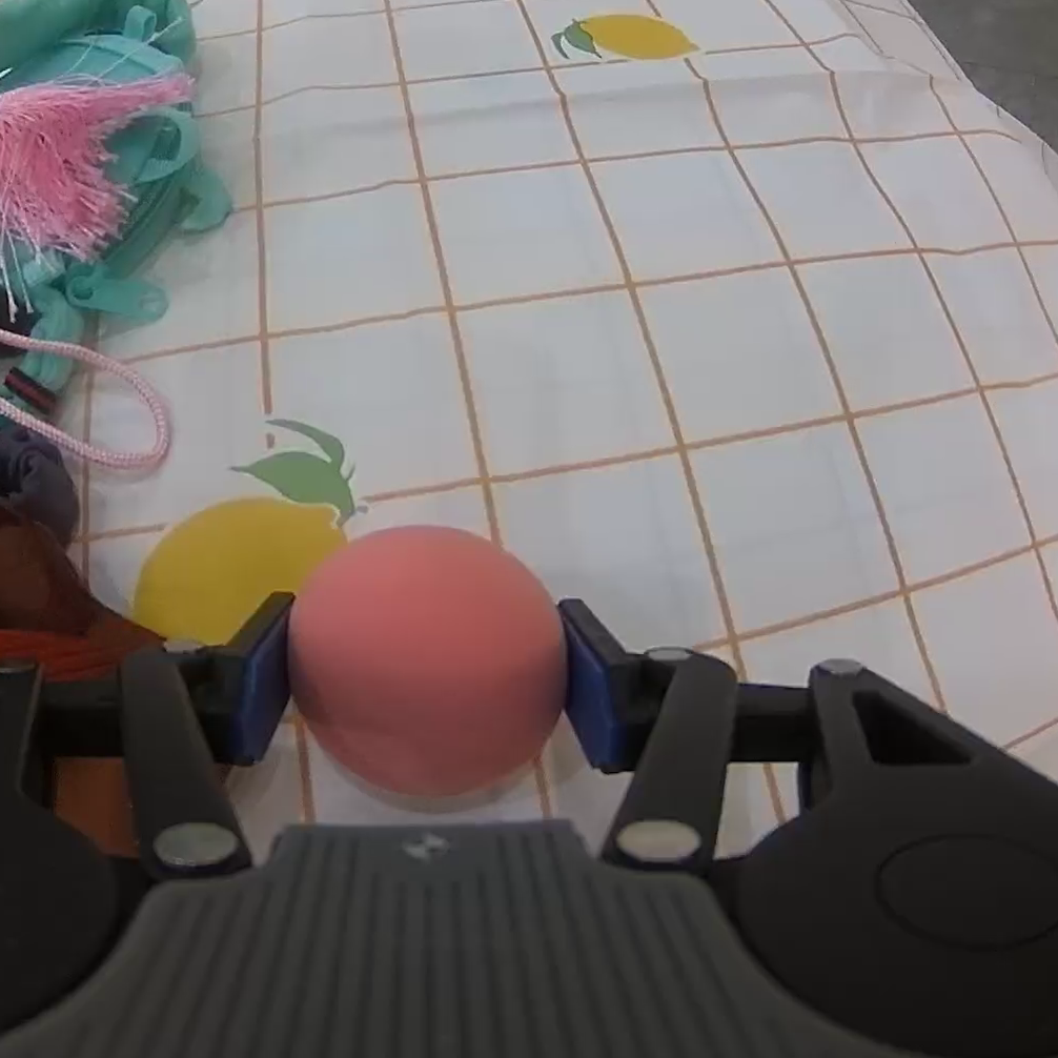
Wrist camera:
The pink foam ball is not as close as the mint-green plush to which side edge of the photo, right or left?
Left

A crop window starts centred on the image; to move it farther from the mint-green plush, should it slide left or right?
Right

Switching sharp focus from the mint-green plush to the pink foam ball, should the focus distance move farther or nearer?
Nearer

